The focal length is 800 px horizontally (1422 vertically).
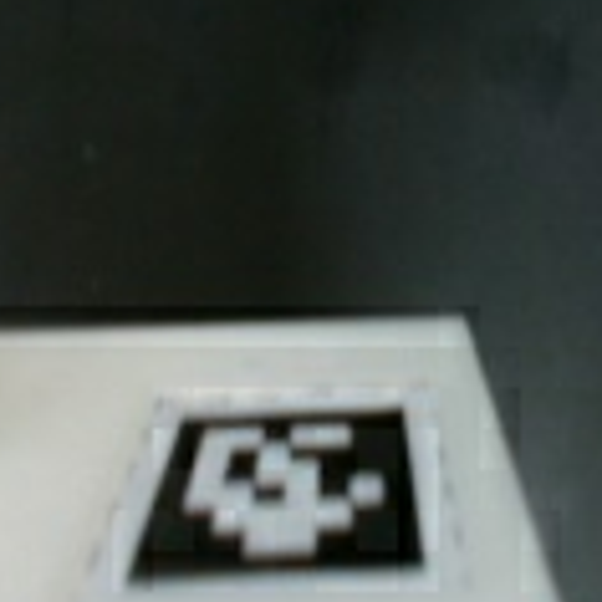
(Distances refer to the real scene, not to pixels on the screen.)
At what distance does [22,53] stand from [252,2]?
38mm

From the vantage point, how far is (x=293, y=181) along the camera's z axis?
13.8 centimetres

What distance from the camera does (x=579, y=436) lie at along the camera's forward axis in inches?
5.63

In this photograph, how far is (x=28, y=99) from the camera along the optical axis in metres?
0.14

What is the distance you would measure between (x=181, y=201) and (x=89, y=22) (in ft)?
0.07

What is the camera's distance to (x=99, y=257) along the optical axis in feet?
0.46

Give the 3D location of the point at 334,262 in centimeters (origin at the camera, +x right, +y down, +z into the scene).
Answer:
(0.6, -0.4, 14.0)

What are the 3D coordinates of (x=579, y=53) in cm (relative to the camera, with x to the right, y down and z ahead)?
(4.7, -2.4, 13.3)

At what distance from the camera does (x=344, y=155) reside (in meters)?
0.14

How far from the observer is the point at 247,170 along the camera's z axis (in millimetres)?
138

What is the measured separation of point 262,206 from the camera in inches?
5.46

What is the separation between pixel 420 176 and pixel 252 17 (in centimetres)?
3.2

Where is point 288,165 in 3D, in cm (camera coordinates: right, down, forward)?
(-0.2, -1.3, 13.7)

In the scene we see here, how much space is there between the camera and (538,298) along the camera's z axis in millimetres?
139

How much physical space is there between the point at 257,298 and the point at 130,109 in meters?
0.03

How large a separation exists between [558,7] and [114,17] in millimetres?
74

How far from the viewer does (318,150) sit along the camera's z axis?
137 mm

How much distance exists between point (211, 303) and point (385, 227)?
3.1cm
